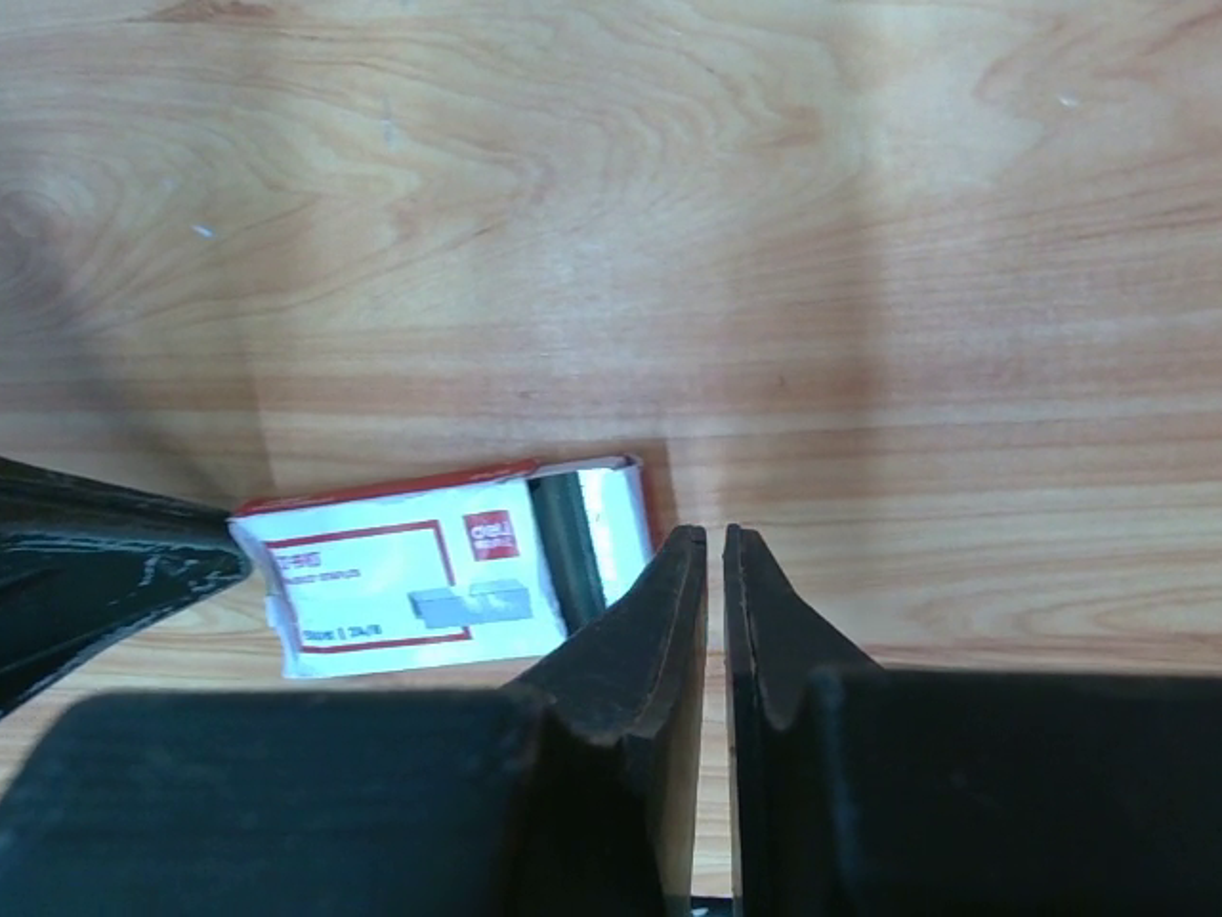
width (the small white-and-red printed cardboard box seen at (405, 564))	40 mm.
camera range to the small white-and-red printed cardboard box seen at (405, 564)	166 mm.
